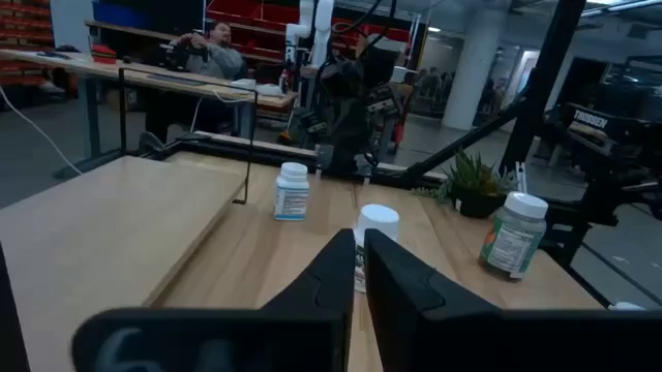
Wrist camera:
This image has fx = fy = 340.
whats the distance to the white cap seen at (524, 205) from the gripper fingers
Answer in cm. Tell me briefly.

40.6 cm in a straight line.

